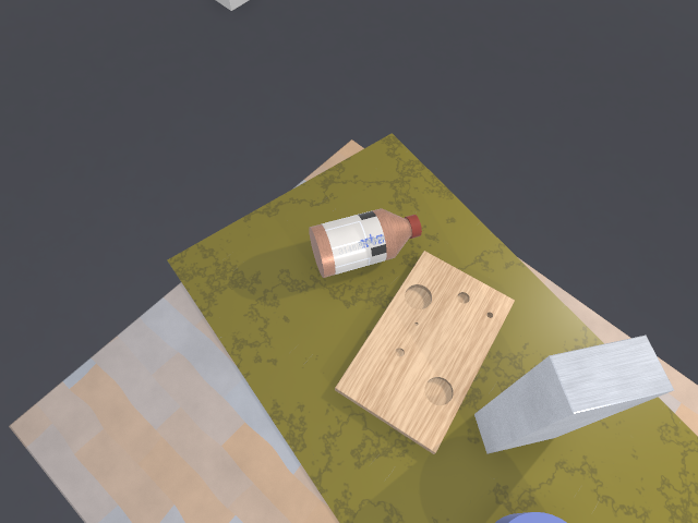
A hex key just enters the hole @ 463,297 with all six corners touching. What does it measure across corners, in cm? 1.6 cm
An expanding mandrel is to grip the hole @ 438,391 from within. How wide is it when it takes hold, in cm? 3.3 cm
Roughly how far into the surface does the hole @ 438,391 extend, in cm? 0.7 cm
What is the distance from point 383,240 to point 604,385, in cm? 31.3 cm
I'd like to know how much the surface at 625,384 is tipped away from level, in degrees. 0 deg
